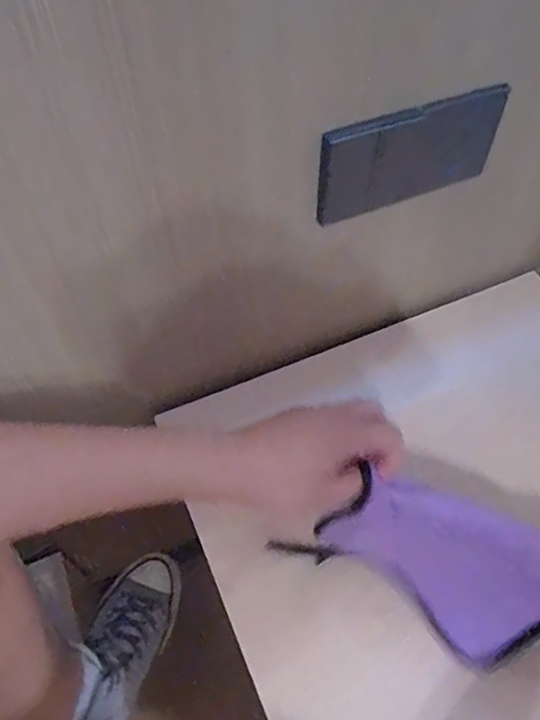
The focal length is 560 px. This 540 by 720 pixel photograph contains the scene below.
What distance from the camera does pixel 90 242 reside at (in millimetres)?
431

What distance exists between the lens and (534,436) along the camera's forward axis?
591 millimetres

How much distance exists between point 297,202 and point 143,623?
0.505 m

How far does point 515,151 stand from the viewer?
51.8 cm

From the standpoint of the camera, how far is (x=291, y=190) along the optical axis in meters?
0.464

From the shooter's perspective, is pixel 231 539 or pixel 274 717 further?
pixel 231 539

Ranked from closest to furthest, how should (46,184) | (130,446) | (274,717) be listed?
(130,446) < (46,184) < (274,717)

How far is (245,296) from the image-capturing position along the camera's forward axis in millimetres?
531

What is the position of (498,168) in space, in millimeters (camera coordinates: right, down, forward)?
(214, -178, 524)

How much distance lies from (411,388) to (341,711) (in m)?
0.306

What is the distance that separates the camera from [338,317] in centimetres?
60.7

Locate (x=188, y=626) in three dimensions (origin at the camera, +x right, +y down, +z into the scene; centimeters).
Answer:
(-13.3, 43.3, 91.3)

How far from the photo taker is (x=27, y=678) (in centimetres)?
42.0

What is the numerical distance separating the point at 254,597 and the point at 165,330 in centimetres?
25.1

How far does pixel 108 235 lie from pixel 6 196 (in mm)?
82

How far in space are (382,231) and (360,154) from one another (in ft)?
0.336

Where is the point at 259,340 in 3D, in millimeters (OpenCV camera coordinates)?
(-11, -20, 583)

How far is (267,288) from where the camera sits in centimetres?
53.5

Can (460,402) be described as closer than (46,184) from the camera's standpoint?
No

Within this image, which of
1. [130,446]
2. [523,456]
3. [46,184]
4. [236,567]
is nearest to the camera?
[130,446]

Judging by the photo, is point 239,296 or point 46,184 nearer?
point 46,184

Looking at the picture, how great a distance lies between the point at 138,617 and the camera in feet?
2.162

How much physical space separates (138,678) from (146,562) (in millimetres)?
137
